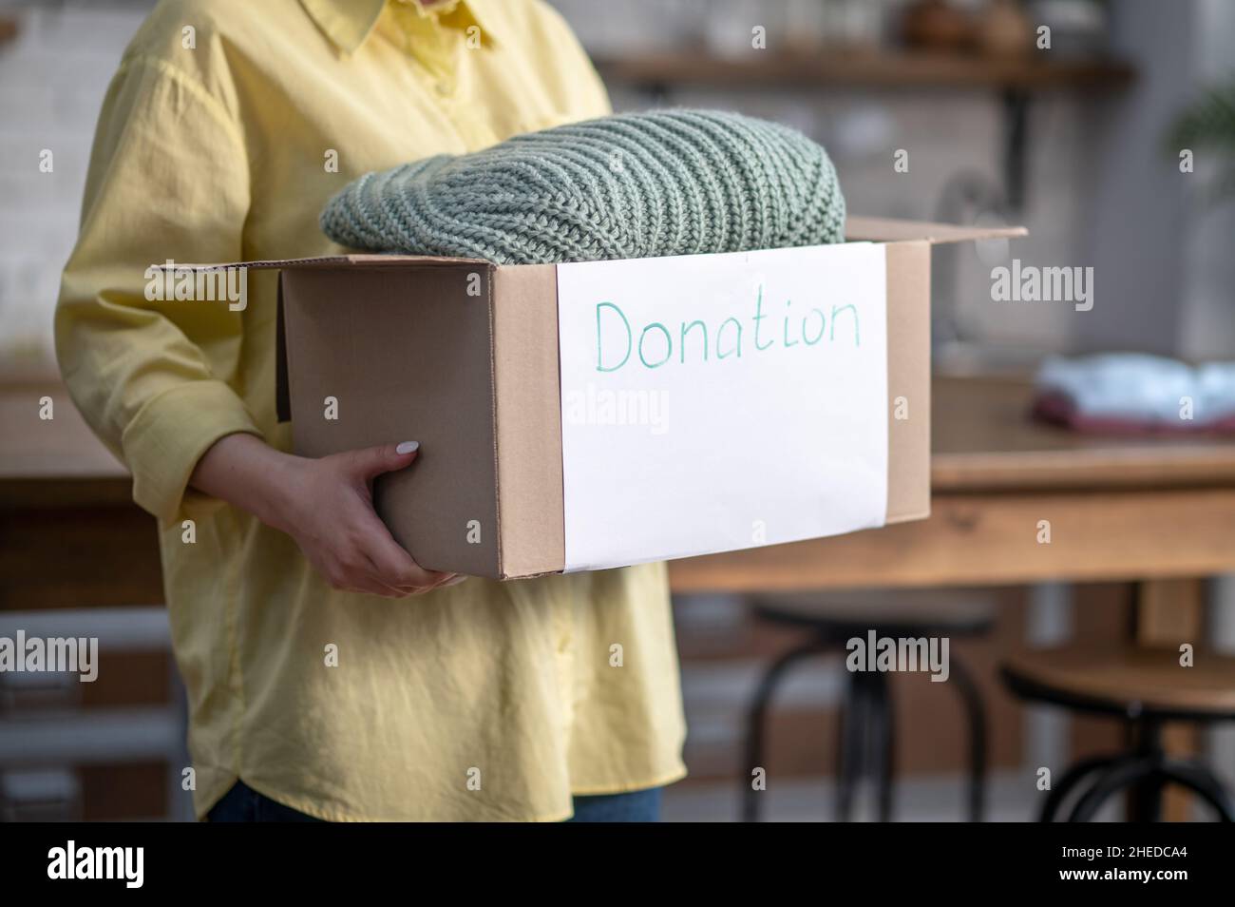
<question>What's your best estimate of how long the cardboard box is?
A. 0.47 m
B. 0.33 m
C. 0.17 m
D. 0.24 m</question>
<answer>A. 0.47 m</answer>
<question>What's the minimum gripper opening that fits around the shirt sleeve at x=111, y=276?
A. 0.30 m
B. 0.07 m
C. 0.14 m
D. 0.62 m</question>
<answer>C. 0.14 m</answer>
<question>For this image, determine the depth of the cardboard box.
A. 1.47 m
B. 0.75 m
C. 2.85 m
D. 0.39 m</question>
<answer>A. 1.47 m</answer>
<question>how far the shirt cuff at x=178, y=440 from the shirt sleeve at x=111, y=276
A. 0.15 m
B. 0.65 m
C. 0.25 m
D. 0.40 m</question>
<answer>A. 0.15 m</answer>
